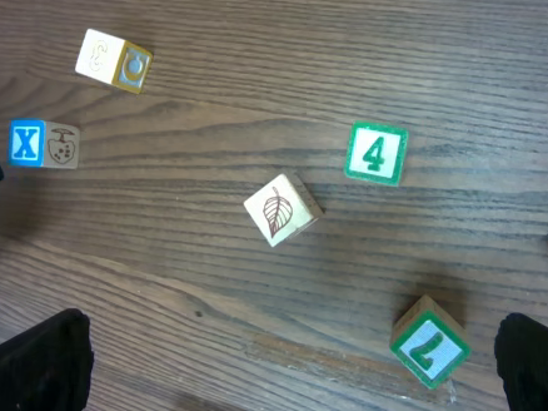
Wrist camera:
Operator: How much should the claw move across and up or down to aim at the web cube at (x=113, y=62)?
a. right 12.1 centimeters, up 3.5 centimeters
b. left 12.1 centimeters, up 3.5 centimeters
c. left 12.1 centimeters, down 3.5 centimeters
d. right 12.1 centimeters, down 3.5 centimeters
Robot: b.
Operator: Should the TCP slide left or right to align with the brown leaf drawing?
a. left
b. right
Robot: a.
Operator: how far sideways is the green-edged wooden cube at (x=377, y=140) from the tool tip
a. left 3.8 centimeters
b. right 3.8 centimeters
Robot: b.
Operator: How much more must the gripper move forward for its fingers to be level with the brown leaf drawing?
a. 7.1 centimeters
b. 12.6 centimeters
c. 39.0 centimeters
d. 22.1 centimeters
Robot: b.
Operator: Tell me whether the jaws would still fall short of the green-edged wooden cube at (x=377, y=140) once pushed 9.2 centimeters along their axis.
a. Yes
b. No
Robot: a.
